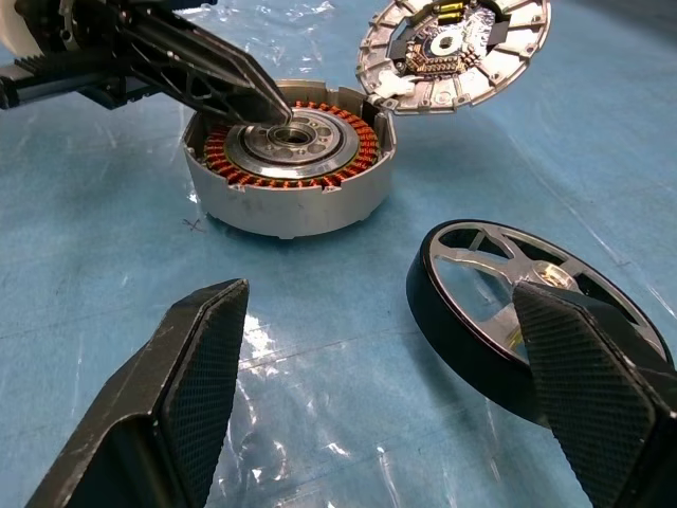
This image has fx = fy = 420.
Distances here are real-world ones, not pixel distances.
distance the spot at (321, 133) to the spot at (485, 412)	13.4 cm
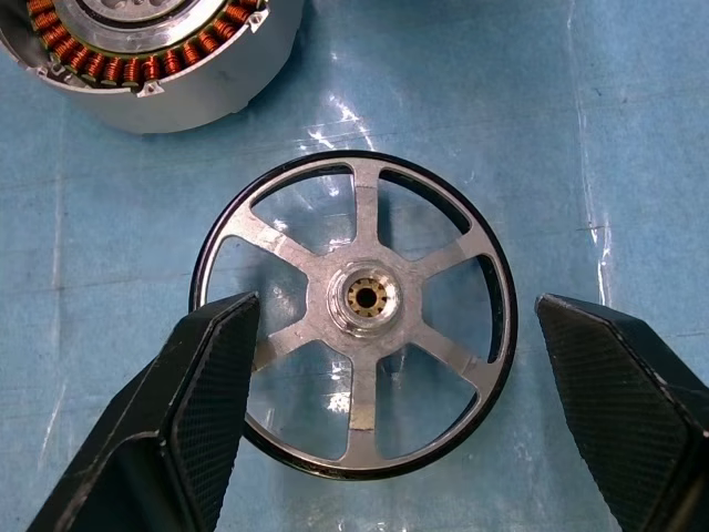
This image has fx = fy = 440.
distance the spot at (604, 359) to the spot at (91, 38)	15.3 cm
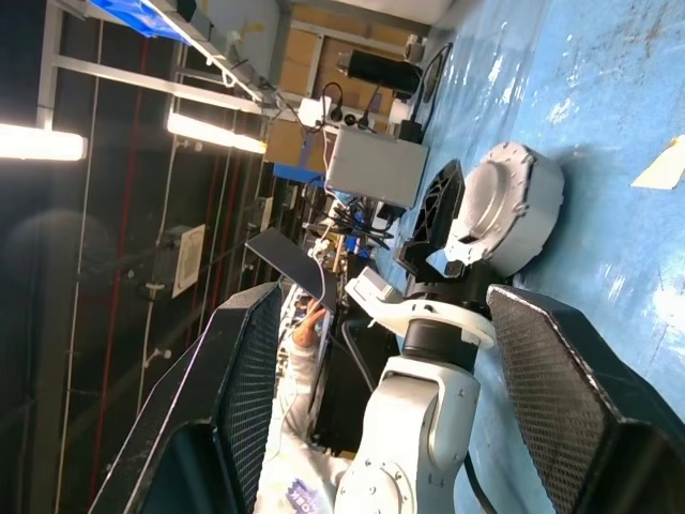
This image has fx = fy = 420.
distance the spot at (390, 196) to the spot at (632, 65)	58.2 cm
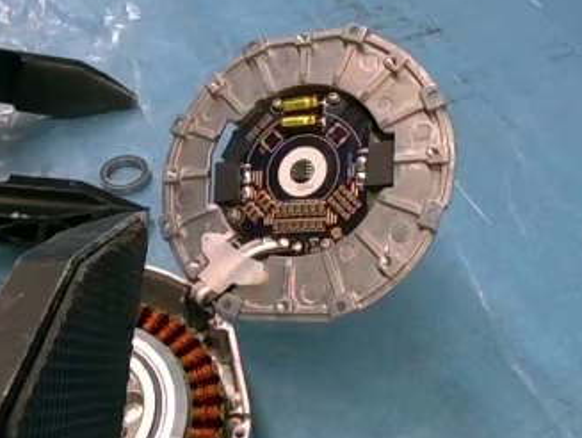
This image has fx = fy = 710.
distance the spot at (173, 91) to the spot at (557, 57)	19.2 cm
